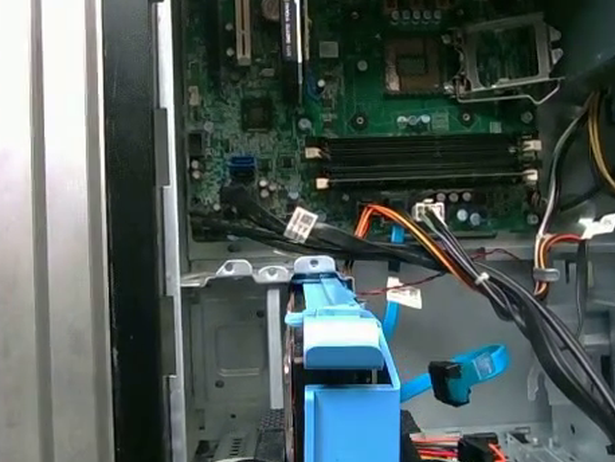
Q: Tell me how far into the scene the disk @ column 347, row 418 sits, measured from the camera. Tell me briefly.
A: Looks like 11.1 cm.
Q: How much distance separates the camera from point column 117, row 306? Tell me briefly.
A: Approximately 20.6 cm.
Q: Checking: how far is point column 237, row 300 from my camera right now? Tell me briefly.
A: 37.7 cm.
Q: Compute the depth of point column 341, row 24 in camera coordinates. Tell me briefly.
A: 37.3 cm.
Q: Point column 203, row 7 is how far from the camera? Tell me briefly.
A: Its depth is about 36.8 cm.
